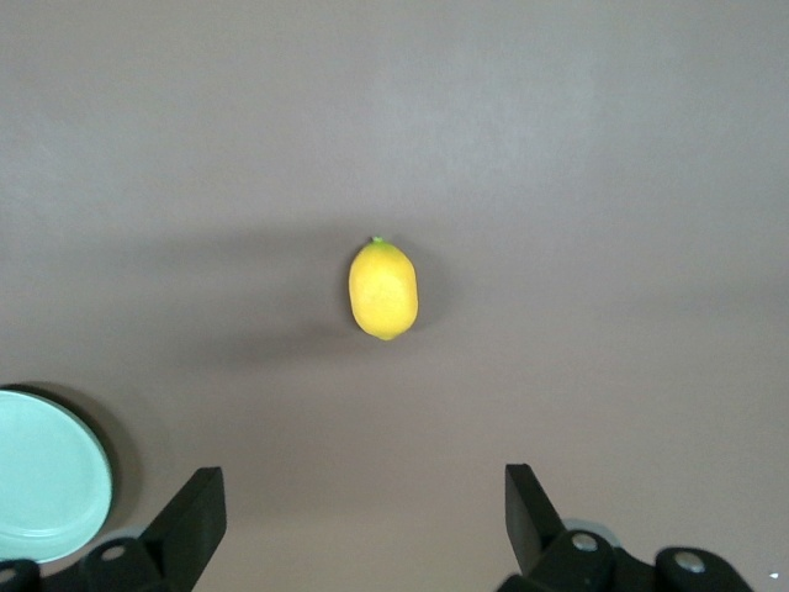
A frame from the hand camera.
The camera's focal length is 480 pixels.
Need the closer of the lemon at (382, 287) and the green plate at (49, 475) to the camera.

The lemon is closer to the camera.

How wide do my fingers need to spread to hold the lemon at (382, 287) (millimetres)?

My estimate is 60 millimetres.

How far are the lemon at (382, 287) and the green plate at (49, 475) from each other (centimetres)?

Somewhere around 41.8 centimetres.

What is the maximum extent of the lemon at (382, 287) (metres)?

0.092 metres, roughly.

